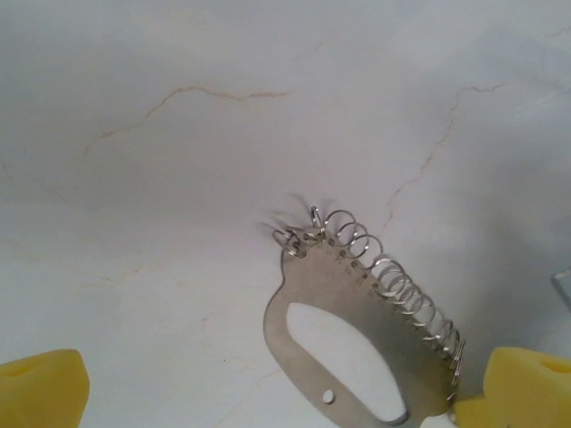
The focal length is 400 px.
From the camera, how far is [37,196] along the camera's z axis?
0.606ft

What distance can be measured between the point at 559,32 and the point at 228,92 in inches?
15.82

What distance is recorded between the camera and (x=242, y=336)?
0.212 meters

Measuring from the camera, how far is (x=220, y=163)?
0.229 metres

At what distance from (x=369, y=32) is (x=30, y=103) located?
237mm

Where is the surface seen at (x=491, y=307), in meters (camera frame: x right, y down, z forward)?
(0.154, 0.070, 0.298)

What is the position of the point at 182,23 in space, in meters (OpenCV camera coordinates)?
(-0.062, -0.114, 0.239)

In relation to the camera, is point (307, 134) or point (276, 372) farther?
point (307, 134)

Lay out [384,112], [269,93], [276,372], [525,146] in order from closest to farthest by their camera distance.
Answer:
1. [276,372]
2. [269,93]
3. [384,112]
4. [525,146]

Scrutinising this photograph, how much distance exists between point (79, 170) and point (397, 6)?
277mm

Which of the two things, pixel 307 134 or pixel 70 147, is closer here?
pixel 70 147

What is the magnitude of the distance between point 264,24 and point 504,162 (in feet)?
0.754

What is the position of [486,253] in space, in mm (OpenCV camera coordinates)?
(155, 30, 309)

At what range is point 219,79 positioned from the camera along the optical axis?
0.792 feet

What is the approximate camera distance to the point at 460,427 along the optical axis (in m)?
0.246

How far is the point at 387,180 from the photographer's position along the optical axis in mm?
281

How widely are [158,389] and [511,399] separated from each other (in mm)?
157

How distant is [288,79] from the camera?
26.3 cm

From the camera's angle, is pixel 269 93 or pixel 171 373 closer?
pixel 171 373

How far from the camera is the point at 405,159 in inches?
11.54

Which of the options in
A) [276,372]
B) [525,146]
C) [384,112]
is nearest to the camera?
[276,372]

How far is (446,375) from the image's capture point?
264 mm

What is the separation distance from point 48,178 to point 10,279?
0.161 ft
